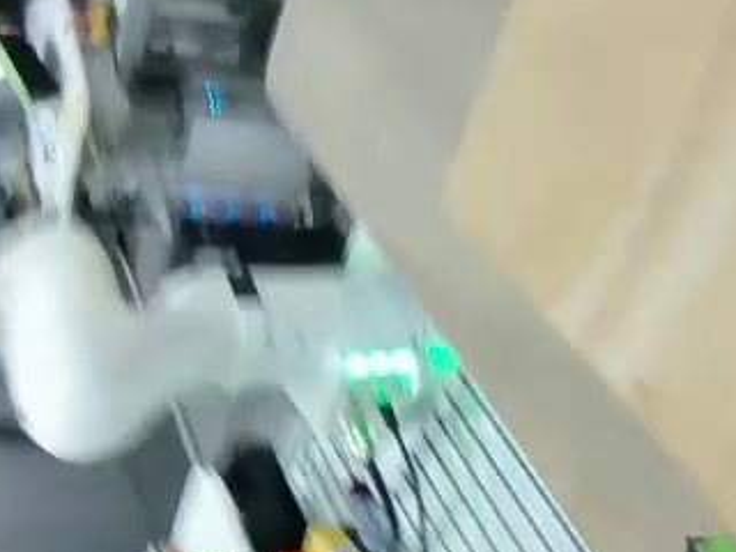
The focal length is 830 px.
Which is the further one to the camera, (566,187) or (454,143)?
(454,143)

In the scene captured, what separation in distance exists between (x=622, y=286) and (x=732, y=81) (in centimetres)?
8.6

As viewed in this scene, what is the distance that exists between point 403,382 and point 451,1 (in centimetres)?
37.4

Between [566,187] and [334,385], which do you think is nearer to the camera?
[566,187]

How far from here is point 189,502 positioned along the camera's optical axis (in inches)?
42.68

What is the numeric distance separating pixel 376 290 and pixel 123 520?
106.71 inches

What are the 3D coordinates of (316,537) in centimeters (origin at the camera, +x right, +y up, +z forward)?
(-6.0, -28.9, 89.1)

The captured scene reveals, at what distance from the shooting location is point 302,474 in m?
1.03

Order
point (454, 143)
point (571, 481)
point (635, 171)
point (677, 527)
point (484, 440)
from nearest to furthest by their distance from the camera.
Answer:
point (635, 171) < point (677, 527) < point (571, 481) < point (454, 143) < point (484, 440)

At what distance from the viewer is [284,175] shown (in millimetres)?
2398

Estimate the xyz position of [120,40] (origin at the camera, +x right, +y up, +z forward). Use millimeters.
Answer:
(-590, 562, 1868)

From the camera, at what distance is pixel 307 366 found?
0.76 metres

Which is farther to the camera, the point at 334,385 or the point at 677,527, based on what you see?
the point at 334,385

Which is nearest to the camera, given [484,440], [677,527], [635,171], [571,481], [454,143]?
[635,171]

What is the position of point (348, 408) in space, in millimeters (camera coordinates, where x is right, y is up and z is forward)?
(-20, -129, 803)

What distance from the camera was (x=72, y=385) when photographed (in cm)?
60.6

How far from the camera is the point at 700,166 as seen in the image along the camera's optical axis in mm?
268

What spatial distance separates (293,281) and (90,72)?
1.52m

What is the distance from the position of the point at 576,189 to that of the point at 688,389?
9.4 centimetres

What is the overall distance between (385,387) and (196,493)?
41.1 centimetres

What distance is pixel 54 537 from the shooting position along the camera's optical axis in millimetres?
2904

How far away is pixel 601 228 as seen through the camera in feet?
1.01

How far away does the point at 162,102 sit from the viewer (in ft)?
7.28
